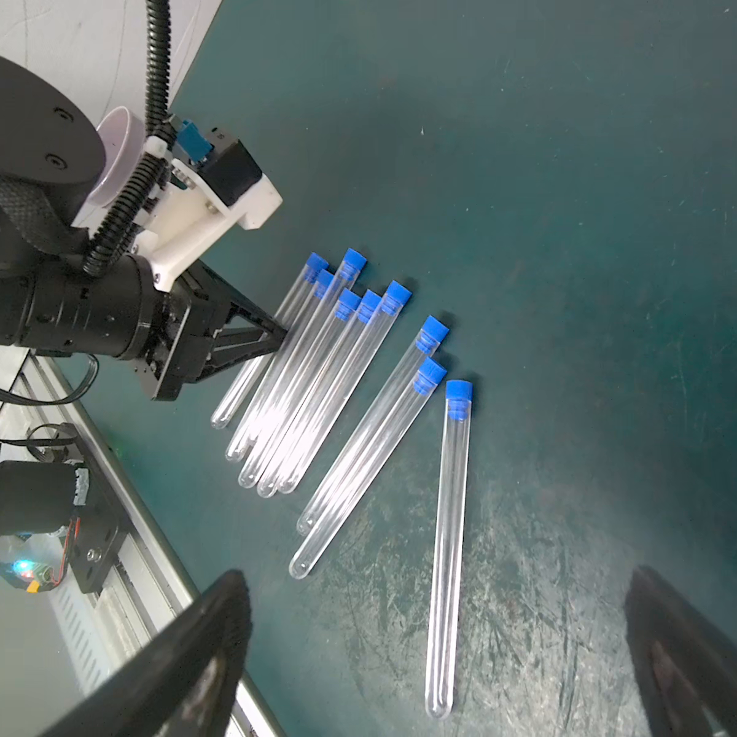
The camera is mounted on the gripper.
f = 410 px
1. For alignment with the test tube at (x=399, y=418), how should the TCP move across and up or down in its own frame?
2.1 cm to the left, then 6.3 cm down
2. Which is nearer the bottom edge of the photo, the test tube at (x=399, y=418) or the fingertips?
the fingertips
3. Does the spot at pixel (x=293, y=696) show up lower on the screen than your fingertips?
yes
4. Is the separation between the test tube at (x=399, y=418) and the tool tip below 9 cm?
no
